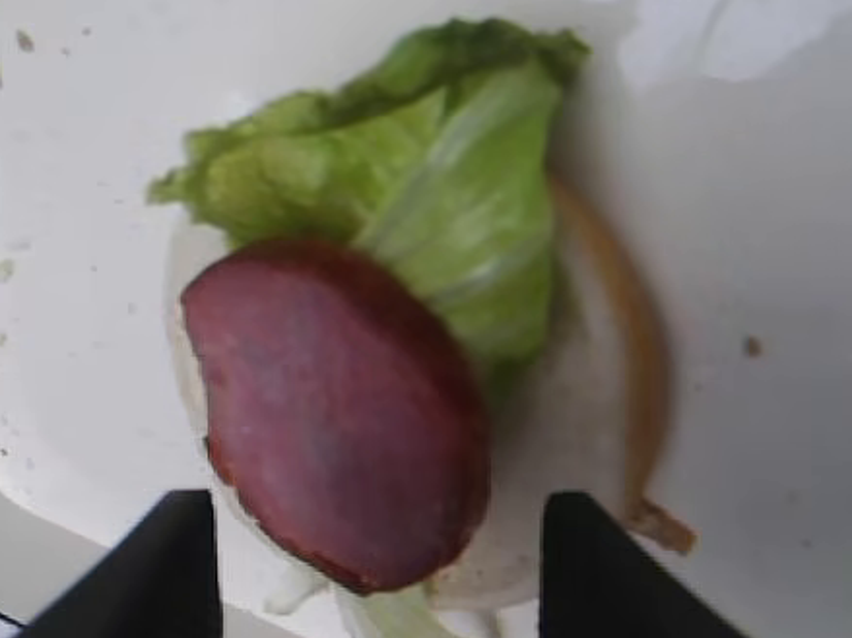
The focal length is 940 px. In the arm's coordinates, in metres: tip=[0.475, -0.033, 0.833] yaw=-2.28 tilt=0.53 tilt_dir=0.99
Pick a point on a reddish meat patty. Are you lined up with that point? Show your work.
Reddish meat patty: at (348, 421)
Spot straight below the gripper: (437, 499)
Gap right in the image ≈ -0.013 m
Gap up in the image ≈ 0.009 m
Image right, in the arm's axes = (cos(yaw), sin(yaw)) = (cos(-2.28), sin(-2.28)) = (-0.651, -0.759)
Image up, in the arm's axes = (-sin(yaw), cos(yaw)) = (0.759, -0.651)
Move = gap right × image right + gap up × image up = -0.013 × (-0.651, -0.759) + 0.009 × (0.759, -0.651) = (0.015, 0.004) m
Target = tip + move = (0.475, -0.033) + (0.015, 0.004) = (0.490, -0.029) m
Length of the move = √(0.015² + 0.004²) = 0.016 m
Lined up (within 0.02 m)? 0.016 < 0.02, so yes
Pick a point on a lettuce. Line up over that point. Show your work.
Lettuce: at (412, 163)
Spot straight below the gripper: (437, 499)
Gap right in the image ≈ -0.009 m
Gap up in the image ≈ 0.045 m
Image right, in the arm's axes = (cos(yaw), sin(yaw)) = (cos(-2.28), sin(-2.28)) = (-0.651, -0.759)
Image up, in the arm's axes = (-sin(yaw), cos(yaw)) = (0.759, -0.651)
Move = gap right × image right + gap up × image up = -0.009 × (-0.651, -0.759) + 0.045 × (0.759, -0.651) = (0.040, -0.022) m
Target = tip + move = (0.475, -0.033) + (0.040, -0.022) = (0.515, -0.055) m
Length of the move = √(0.040² + (-0.022)²) = 0.046 m
Lined up already (within 0.02 m)? 0.046 ≥ 0.02, so no
